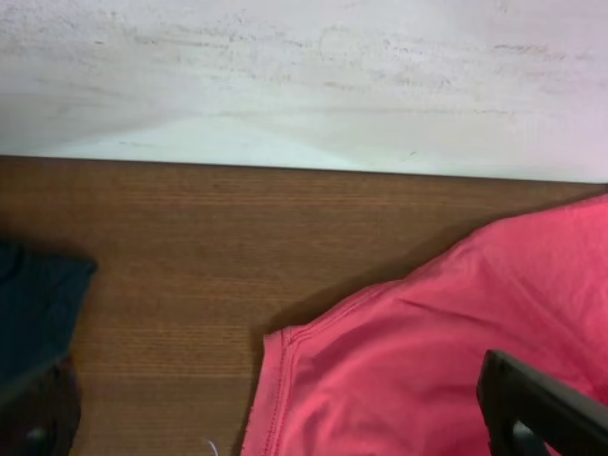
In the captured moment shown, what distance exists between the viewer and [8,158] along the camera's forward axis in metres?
0.273

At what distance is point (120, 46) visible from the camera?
17.5cm

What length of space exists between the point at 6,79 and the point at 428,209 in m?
0.282

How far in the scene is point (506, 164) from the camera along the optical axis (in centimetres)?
31.7

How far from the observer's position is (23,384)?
0.241ft

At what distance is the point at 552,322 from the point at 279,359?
210 millimetres

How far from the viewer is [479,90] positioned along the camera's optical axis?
220mm

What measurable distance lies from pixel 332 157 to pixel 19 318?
218 mm

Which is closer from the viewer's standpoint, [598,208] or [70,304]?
[70,304]

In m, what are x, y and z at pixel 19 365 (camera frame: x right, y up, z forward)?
(-0.153, -0.074, 0.211)

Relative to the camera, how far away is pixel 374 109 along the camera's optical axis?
0.235 meters

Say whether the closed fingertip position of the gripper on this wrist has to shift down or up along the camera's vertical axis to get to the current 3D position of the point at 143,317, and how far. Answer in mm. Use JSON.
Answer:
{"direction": "down", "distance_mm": 25}

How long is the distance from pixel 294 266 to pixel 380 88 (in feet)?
0.442

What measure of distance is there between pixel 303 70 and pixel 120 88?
3.69 inches

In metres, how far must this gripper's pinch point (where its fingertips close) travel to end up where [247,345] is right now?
0.185

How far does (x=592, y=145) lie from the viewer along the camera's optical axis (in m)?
0.289

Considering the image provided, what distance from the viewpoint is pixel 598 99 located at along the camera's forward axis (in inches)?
9.11

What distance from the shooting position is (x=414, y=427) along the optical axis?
27.8cm

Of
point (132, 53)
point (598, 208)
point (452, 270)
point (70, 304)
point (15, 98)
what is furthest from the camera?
point (598, 208)

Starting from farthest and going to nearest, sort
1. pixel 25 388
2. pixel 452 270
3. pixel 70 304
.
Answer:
pixel 452 270, pixel 70 304, pixel 25 388

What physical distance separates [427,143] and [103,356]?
0.831 ft

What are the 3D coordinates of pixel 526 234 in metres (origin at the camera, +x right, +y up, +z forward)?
(0.175, -0.005, 0.333)

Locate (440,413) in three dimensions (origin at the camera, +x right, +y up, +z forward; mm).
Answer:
(92, -126, 283)

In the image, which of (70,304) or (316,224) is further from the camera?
(316,224)

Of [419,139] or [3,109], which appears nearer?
[3,109]

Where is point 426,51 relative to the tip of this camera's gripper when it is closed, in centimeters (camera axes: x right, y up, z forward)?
(6.1, 11.4, 9.3)

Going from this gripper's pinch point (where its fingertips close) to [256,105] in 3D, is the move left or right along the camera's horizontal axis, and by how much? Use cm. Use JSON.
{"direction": "left", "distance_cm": 2.0}
